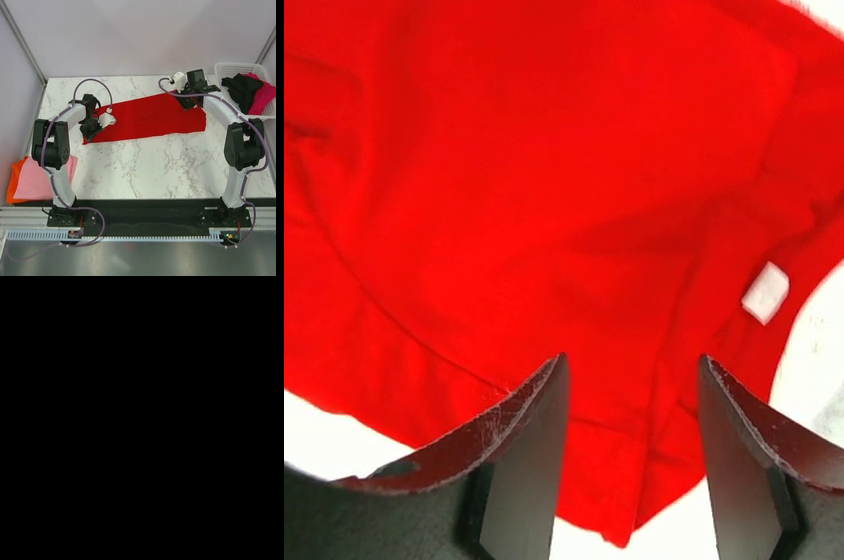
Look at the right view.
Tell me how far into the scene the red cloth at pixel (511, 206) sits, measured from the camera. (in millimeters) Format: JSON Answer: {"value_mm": 228}
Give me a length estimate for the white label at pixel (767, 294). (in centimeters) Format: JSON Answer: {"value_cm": 2.9}
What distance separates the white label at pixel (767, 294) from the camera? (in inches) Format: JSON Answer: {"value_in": 10.8}
